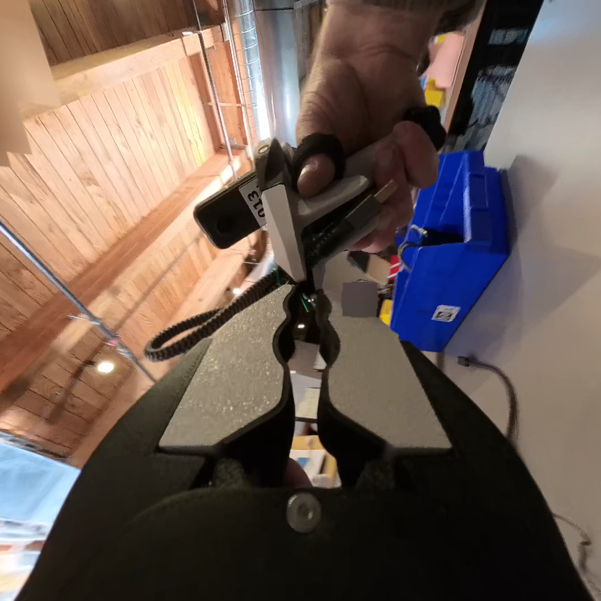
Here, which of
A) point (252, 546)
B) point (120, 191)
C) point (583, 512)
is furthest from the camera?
point (120, 191)

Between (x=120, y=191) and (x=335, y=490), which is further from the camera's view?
(x=120, y=191)

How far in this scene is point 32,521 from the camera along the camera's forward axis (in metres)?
1.668

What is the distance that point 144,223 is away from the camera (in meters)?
3.091

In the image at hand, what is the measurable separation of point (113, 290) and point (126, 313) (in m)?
0.690

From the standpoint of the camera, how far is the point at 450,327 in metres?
0.470

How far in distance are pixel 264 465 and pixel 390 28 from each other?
0.246 metres

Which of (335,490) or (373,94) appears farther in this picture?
(373,94)

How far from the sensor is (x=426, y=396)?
0.072 meters

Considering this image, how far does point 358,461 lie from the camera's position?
0.067 metres

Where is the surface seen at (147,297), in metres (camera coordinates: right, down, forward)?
(-1.774, -0.016, 3.409)

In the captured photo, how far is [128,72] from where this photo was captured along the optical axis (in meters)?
2.345

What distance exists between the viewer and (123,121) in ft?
9.142

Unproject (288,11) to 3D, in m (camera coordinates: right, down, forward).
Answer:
(-0.121, -3.190, 3.353)

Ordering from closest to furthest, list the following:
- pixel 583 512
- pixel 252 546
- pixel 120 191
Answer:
1. pixel 252 546
2. pixel 583 512
3. pixel 120 191

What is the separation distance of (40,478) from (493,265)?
96.87 inches

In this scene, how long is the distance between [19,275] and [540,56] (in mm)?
2981

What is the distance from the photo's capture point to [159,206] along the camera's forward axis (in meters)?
3.305

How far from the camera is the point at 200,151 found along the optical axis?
3883 mm

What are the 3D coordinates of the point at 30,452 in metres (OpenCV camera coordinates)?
(-1.503, 0.857, 1.602)

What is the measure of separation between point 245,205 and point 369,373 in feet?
0.721

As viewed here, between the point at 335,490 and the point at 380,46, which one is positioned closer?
the point at 335,490

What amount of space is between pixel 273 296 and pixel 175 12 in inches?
174.14
